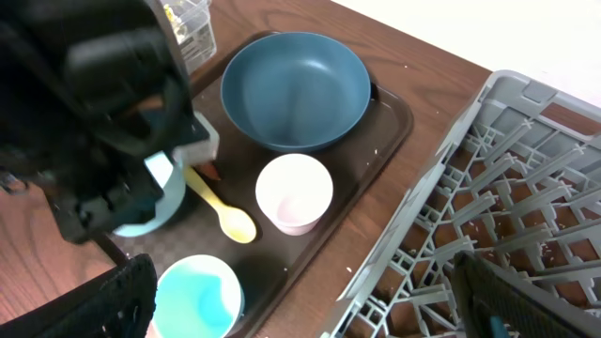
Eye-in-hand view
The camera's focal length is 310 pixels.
Keeping the gripper fixed, to line up with it the dark brown serving tray @ (268, 262) would have to be pushed in this view to the right.
In camera directions, the pinkish-white cup @ (295, 187) must be moved to the dark brown serving tray @ (268, 262) by 0.031 meters left, 0.087 meters down and 0.003 meters forward.
